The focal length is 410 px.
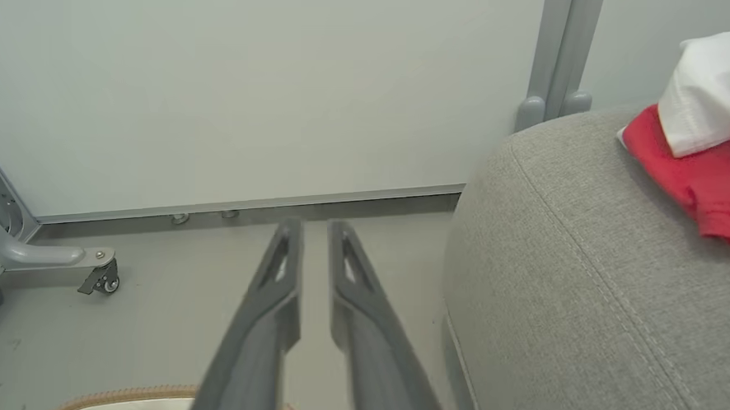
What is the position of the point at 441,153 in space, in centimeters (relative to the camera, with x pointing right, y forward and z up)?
(12.7, 71.5, 8.7)

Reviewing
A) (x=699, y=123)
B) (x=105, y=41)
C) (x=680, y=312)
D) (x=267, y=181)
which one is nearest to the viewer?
(x=680, y=312)

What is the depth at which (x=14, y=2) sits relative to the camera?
48.7 cm

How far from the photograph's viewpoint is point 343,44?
0.584 meters

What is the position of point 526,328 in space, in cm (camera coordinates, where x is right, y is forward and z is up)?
(11.1, 30.2, -8.6)

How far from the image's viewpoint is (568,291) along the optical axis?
0.918 ft

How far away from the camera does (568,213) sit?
31.0cm

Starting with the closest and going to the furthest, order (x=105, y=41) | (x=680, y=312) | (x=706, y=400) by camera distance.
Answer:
1. (x=706, y=400)
2. (x=680, y=312)
3. (x=105, y=41)

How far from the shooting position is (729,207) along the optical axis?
239 mm

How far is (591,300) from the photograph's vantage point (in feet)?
0.873

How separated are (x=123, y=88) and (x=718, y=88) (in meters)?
0.683

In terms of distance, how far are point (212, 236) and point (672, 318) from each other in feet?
2.373

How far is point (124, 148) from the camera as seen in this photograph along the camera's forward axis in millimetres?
652

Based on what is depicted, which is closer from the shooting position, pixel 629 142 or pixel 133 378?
pixel 629 142

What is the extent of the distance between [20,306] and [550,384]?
847 mm

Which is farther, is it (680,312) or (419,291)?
(419,291)

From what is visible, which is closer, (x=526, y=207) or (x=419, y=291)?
(x=526, y=207)

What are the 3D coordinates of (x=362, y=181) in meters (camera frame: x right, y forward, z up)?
(-0.006, 0.737, 0.042)

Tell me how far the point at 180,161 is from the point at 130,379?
1.182ft

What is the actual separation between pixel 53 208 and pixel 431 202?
761 mm

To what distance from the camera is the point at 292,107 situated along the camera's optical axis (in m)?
0.636

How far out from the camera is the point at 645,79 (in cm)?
66.2

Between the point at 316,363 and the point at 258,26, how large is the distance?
0.487 meters
